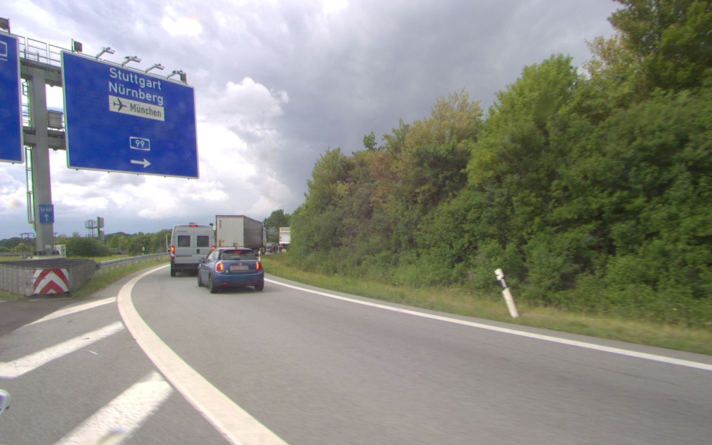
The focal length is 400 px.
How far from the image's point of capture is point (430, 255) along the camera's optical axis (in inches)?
643

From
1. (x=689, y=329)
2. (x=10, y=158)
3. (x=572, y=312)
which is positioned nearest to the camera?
(x=689, y=329)

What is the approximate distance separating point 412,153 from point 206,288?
10.4m

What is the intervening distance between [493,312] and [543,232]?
15.2 ft

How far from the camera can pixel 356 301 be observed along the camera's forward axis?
10.8 meters

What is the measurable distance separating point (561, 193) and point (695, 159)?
2.99 meters

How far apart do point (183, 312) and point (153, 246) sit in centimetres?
5226

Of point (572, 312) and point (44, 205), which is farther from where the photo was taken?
point (44, 205)

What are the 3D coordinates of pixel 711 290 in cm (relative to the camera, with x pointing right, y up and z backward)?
(713, -132, -783)

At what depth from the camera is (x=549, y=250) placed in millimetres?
11284

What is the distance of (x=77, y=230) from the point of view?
2484 inches

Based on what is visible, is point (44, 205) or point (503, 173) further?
point (44, 205)

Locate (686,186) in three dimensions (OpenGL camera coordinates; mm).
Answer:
(7192, 740, -8580)

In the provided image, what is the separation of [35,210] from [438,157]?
776 inches

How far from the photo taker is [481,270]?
487 inches

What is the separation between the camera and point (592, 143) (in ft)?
34.8

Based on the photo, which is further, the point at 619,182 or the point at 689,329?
the point at 619,182

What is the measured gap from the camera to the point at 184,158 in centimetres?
2530

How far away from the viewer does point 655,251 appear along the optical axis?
29.4 ft

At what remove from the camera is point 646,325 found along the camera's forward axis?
683 cm

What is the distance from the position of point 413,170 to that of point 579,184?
28.7ft

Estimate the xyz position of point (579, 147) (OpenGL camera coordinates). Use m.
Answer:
(6.06, 1.96, -10.79)

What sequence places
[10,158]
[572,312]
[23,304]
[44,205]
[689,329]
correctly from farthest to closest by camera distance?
[44,205], [10,158], [23,304], [572,312], [689,329]
